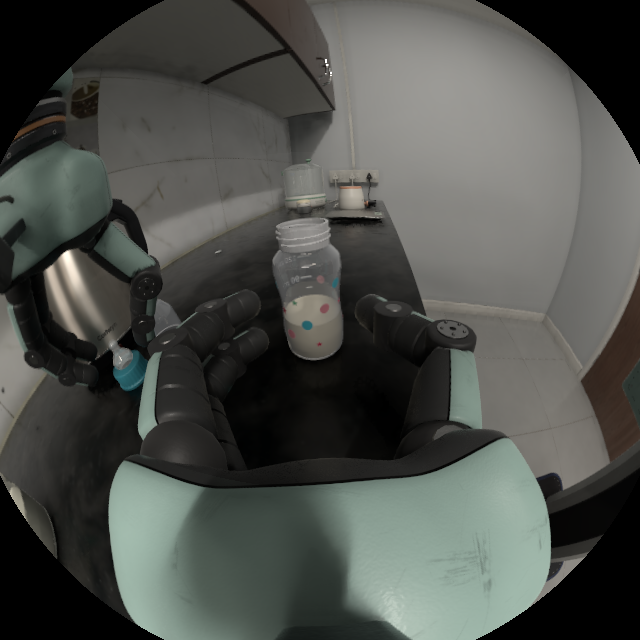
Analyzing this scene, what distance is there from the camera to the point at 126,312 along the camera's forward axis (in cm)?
19.7

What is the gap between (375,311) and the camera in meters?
0.124

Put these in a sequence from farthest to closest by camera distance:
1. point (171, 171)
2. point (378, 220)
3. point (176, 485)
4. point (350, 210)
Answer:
point (350, 210) > point (378, 220) > point (171, 171) > point (176, 485)

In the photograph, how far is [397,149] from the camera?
1.012 m

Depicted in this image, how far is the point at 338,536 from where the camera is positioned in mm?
16

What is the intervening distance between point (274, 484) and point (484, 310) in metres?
2.073

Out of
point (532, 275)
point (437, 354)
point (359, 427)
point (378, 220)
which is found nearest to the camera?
point (437, 354)

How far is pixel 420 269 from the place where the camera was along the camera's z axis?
1485 mm

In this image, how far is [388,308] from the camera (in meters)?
0.123

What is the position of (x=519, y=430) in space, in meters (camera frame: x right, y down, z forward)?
(1.106, 0.613, 0.703)

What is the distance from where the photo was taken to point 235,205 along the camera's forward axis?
0.753 meters

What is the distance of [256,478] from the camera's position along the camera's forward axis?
29mm

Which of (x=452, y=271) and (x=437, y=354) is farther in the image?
(x=452, y=271)

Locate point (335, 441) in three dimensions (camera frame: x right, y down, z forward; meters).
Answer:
(0.010, 0.077, 0.120)

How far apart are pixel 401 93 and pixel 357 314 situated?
1634mm

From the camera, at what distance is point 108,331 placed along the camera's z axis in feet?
0.548

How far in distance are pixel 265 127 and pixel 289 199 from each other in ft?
1.577

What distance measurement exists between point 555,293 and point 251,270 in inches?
98.31

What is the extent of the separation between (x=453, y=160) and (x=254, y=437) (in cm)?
166.9

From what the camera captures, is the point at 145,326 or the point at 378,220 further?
the point at 378,220

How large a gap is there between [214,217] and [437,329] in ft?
2.635

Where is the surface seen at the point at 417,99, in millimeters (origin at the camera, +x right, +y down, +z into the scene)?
(622, -1407, 737)

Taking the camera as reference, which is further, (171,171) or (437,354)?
(171,171)
